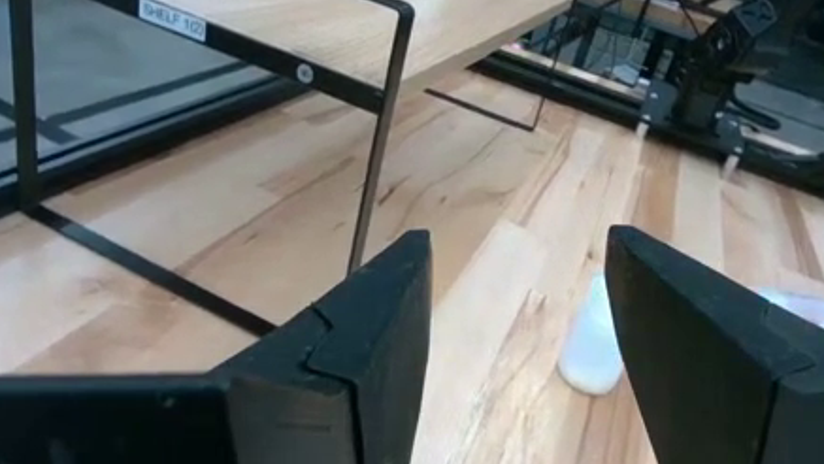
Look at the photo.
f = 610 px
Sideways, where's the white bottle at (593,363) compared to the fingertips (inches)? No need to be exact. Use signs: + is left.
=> -2
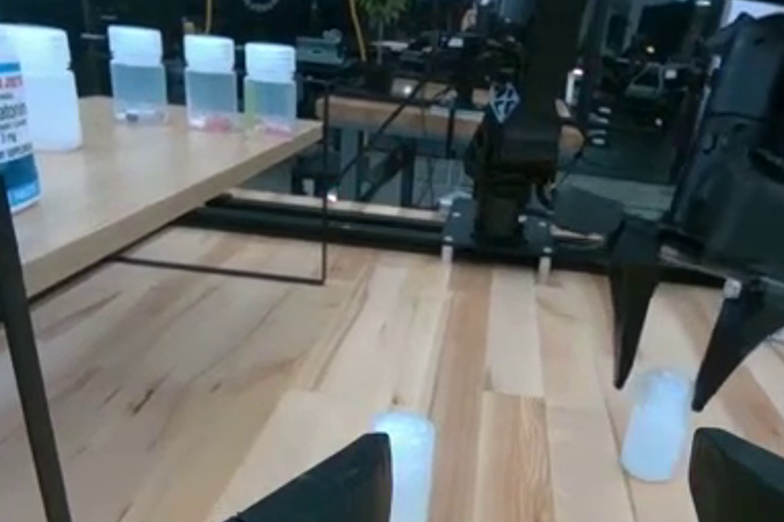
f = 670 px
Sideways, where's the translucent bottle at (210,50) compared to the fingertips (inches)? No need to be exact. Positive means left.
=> +7
